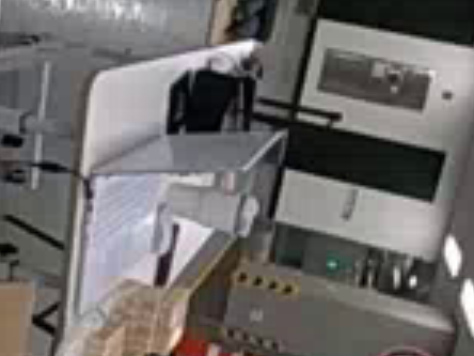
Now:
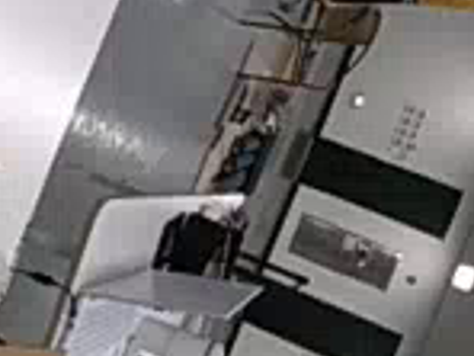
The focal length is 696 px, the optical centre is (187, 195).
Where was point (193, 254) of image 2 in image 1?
[207, 112]
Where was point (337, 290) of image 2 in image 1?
[373, 120]
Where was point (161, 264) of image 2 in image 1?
[176, 128]
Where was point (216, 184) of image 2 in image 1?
[229, 35]
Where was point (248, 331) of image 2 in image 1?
[291, 177]
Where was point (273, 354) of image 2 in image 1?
[320, 194]
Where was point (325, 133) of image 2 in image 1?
out of view
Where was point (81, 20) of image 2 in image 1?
out of view
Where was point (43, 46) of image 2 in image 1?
out of view
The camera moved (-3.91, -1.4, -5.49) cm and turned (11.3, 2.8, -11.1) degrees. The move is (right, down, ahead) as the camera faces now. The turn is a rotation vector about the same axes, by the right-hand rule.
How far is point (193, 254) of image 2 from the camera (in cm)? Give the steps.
Match in image 1: (207, 112)
Lens distortion: small
Corrected for the turn = (207, 112) rotated by (-11.3, -2.8, 11.1) degrees = (175, 251)
Disparity in x = 175 - 193 = -18 px
Pixels from centre = 175 - 187 = -12 px
Depth = (focal length · move right - pixels from centre · move ahead) / disparity = (696 · (-3.91) - (-12) · (-5.49)) / (-18) = (-2721.36 - 65.88) / (-18) = -2787.24 / (-18) = 154.8 cm
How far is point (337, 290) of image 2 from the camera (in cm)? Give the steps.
Match in image 1: (373, 120)
Lens distortion: small
Corrected for the turn = (373, 120) rotated by (-11.3, -2.8, 11.1) degrees = (335, 291)
Disparity in x = 335 - 337 = -2 px, too small to triangulate
Depth by eye ≈ 890.5 cm
